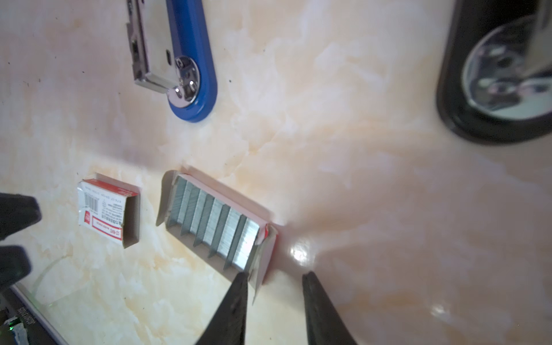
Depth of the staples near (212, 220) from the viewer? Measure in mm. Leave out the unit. 127
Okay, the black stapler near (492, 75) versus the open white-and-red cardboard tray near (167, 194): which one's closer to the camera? black stapler
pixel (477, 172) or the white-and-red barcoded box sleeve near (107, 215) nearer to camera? pixel (477, 172)
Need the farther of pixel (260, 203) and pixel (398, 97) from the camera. pixel (260, 203)
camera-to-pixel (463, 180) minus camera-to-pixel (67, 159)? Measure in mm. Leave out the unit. -132
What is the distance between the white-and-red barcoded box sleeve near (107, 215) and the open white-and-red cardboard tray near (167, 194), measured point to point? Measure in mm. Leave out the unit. 65
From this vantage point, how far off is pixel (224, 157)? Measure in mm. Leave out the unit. 121
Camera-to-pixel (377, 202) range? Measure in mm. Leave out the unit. 87
